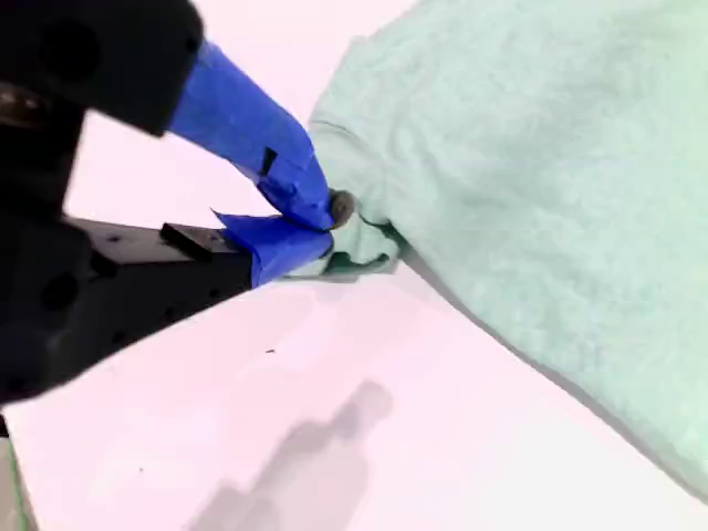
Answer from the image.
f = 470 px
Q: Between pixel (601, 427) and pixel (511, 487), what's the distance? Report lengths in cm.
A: 3.4cm.
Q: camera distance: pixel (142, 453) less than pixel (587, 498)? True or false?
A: False.
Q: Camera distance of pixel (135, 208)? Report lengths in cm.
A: 32.6cm.
